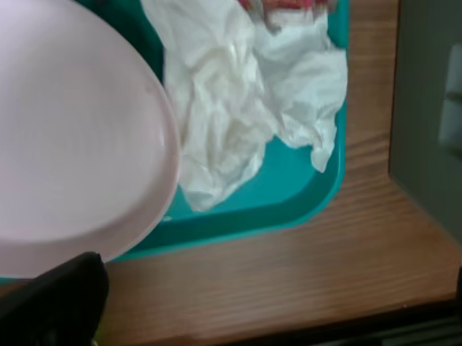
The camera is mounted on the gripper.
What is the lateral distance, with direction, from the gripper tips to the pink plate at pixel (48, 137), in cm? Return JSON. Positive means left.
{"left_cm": 14.0}
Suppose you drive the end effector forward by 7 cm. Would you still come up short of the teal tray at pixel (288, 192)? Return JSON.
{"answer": true}
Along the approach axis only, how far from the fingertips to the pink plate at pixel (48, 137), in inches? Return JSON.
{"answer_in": 5.0}
